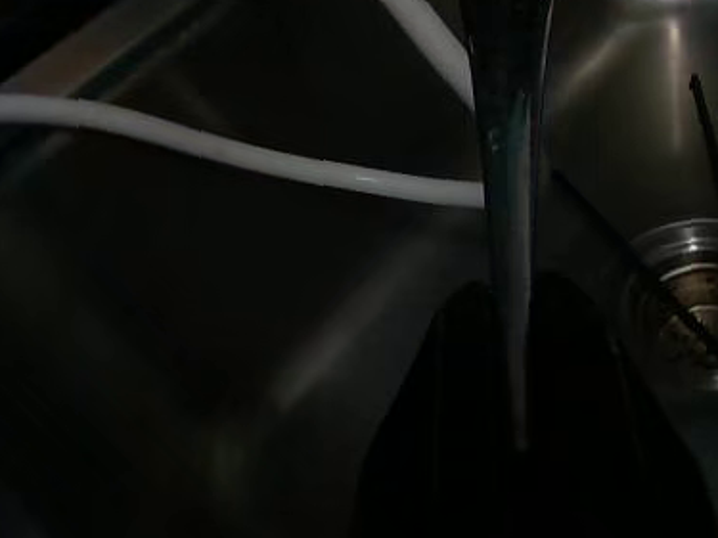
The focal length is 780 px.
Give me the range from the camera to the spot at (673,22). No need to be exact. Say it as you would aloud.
Four hundred eighty-five millimetres
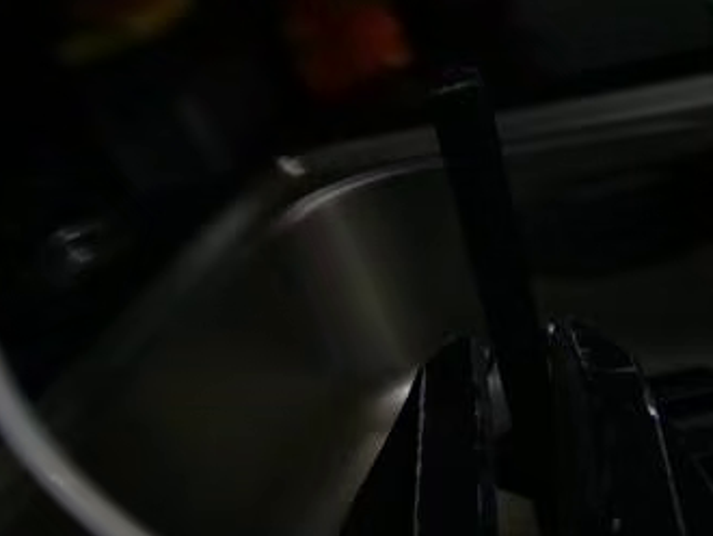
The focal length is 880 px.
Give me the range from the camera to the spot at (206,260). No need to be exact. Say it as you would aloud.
Five hundred sixty-four millimetres
